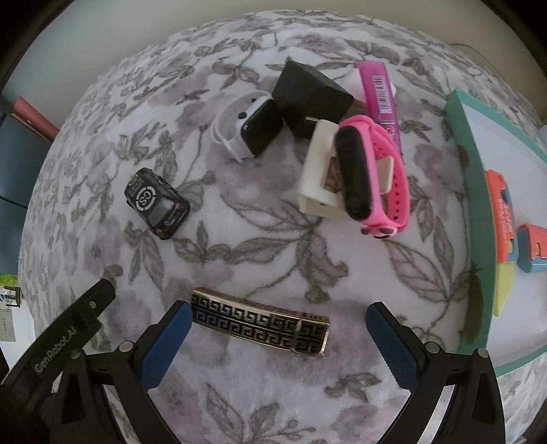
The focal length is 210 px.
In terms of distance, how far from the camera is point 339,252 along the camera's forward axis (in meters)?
0.122

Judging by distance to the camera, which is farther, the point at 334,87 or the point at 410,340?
the point at 334,87

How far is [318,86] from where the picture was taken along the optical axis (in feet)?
0.314

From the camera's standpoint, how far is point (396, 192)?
0.374 ft

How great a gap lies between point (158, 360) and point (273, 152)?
0.144 m

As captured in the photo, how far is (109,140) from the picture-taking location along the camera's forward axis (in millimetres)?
180

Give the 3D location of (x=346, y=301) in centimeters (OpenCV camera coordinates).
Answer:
(4.1, 3.6, 11.6)

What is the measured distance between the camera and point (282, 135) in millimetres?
144

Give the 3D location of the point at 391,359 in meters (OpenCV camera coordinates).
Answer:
(0.052, 0.054, 0.074)

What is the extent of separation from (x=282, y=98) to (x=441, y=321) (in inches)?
7.51

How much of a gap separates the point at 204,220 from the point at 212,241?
1.7cm

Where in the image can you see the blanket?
[273,252]

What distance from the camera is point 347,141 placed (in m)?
0.085

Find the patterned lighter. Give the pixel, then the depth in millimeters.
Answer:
[259, 321], 107 millimeters

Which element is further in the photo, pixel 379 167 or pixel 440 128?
pixel 440 128

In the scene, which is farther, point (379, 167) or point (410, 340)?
point (379, 167)

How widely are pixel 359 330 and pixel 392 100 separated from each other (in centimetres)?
14.7

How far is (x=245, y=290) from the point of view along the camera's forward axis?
0.414 feet

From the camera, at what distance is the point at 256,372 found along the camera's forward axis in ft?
0.376
